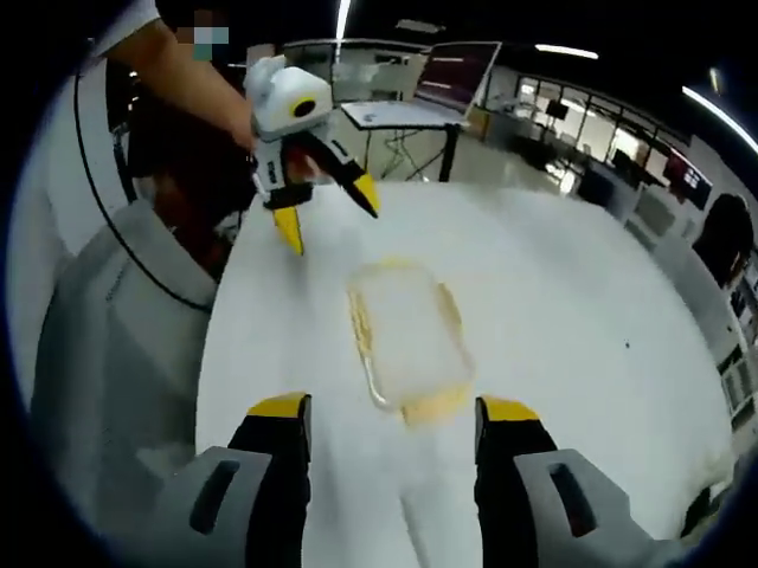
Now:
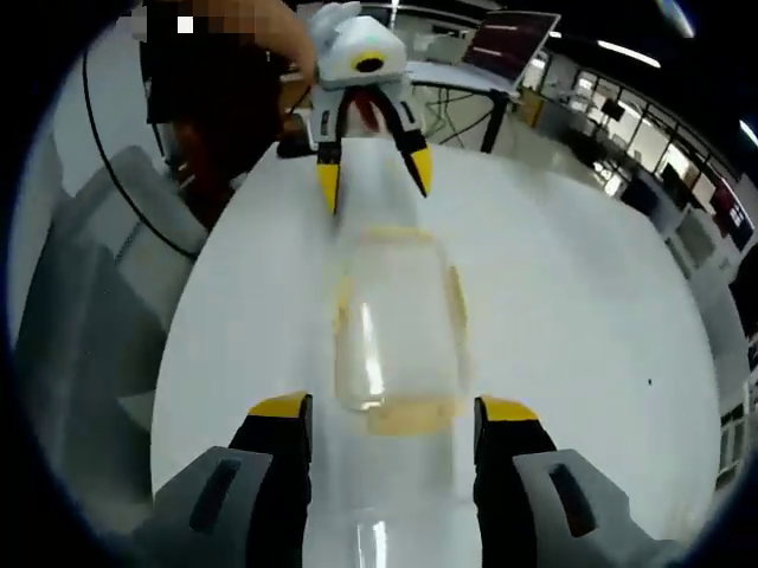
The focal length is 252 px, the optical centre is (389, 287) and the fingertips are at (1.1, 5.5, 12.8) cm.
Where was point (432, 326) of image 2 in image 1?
[434, 333]
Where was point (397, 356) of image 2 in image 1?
[410, 360]
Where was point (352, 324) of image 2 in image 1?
[374, 341]
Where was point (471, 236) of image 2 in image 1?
[447, 257]
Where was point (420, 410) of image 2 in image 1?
[441, 398]
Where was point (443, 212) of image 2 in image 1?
[418, 241]
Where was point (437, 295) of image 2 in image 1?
[432, 308]
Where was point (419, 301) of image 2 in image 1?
[419, 315]
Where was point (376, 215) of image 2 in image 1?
[362, 251]
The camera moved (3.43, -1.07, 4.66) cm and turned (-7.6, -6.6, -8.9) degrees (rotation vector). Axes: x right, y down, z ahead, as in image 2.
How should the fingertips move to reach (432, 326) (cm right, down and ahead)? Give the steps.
In image 1: (434, 333)
Lens distortion: small
Corrected for the turn = (434, 333) rotated by (7.6, 6.6, 8.9) degrees = (458, 309)
Disparity in x = 458 - 432 = 26 px
Pixels from centre = 458 - 389 = 69 px
Depth = (focal length * move right - pixels from centre * move ahead) / disparity = (252 * 3.43 - 69 * 4.66) / 26 = (864.36 - 321.54) / 26 = 542.82 / 26 = 20.9 cm
Right of the camera ~ 3.7 cm
Down from the camera ~ 3.2 cm
From the fingertips = (right, down, depth) - fingertips = (3.7, 3.2, 20.9) - (1.1, 5.5, 12.8) = (2.6, -2.3, 8.1) cm
Is that point where the fingertips would close? no
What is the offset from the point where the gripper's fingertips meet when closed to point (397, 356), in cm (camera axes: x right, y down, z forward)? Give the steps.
In image 1: (410, 360)
Lens distortion: small
Corrected for the turn = (410, 360) rotated by (7.6, 6.6, 8.9) degrees = (430, 330)
Disparity in x = 430 - 397 = 33 px
Pixels from centre = 430 - 389 = 41 px
Depth = (focal length * move right - pixels from centre * move ahead) / disparity = (252 * 3.43 - 41 * 4.66) / 33 = (864.36 - 191.06) / 33 = 673.3 / 33 = 20.4 cm
Right of the camera ~ 0.7 cm
Down from the camera ~ 5.8 cm
From the fingertips = (right, down, depth) - fingertips = (0.7, 5.8, 20.4) - (1.1, 5.5, 12.8) = (-0.4, 0.3, 7.6) cm
Is that point where the fingertips would close? no
